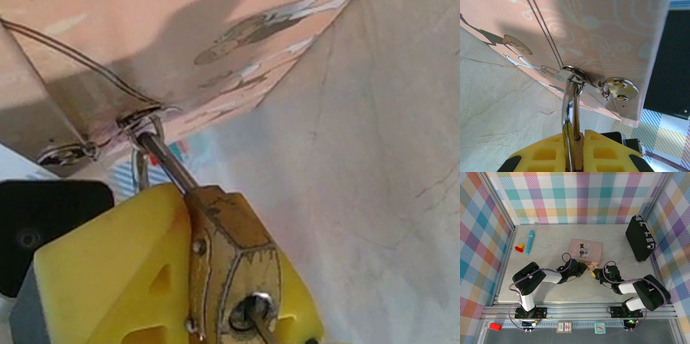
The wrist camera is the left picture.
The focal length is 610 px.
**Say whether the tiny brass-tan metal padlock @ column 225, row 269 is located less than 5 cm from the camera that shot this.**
No

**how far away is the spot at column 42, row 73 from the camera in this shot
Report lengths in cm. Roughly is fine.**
Looks like 10 cm.

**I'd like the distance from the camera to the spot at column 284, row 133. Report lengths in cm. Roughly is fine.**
It's 25 cm away.

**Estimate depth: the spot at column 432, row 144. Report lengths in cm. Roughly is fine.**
14 cm, roughly.

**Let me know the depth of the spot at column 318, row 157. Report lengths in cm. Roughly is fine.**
22 cm, roughly.

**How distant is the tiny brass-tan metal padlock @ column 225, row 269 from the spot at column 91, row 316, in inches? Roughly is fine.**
I get 1 in.

